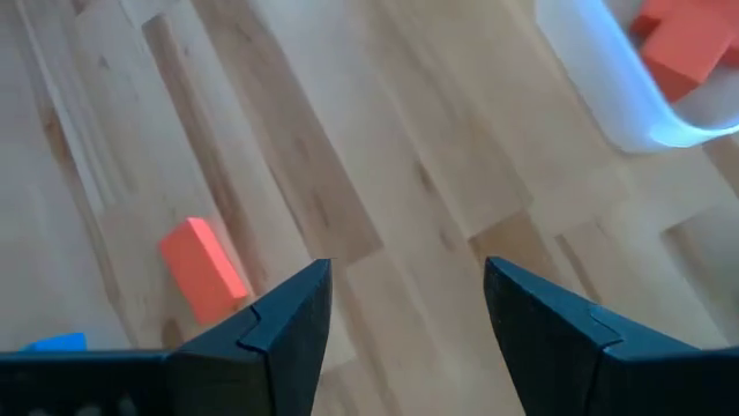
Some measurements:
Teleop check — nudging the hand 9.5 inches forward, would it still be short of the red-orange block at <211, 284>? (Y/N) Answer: N
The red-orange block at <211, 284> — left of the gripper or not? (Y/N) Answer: Y
